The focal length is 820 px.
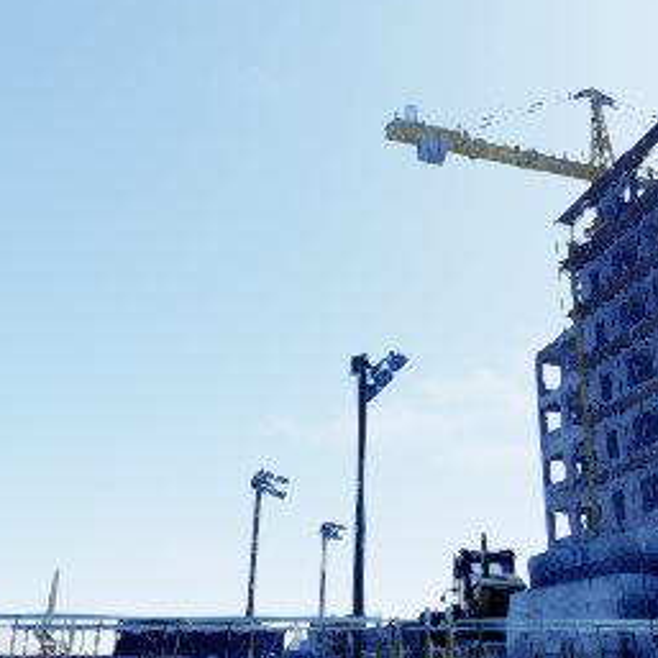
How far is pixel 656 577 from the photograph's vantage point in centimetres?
1313

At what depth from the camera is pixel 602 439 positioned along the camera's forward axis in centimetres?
5461

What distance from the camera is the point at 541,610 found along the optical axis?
49.3 feet

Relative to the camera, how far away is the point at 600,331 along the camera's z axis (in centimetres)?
5614

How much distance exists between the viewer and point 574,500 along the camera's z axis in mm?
57343

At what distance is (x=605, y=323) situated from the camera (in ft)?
183

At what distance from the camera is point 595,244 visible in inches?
2217

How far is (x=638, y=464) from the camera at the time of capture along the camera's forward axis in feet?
161
